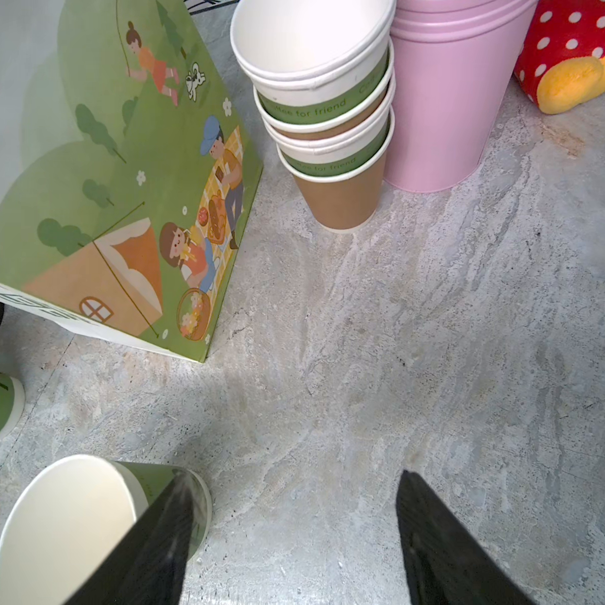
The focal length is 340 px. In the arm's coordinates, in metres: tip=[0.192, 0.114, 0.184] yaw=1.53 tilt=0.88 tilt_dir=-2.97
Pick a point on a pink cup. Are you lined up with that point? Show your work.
Pink cup: pixel (459, 41)
Spot straight below the gripper: (347, 461)
Error right in the picture ≈ 0.089 m
Error up in the picture ≈ 0.213 m
Picture right, in the arm's axes = (cos(yaw), sin(yaw)) = (cos(1.53), sin(1.53)) = (0.041, 0.999)
Picture up, in the arm's axes = (-sin(yaw), cos(yaw)) = (-0.999, 0.041)
Move = error right × picture right + error up × picture up = 0.089 × (0.041, 0.999) + 0.213 × (-0.999, 0.041) = (-0.209, 0.098) m
Target = tip + move = (0.192, 0.114) + (-0.209, 0.098) = (-0.017, 0.212) m
Length of the move = √((-0.209)² + 0.098²) = 0.231 m
Lined up (within 0.02 m)? 0.231 ≥ 0.02, so no
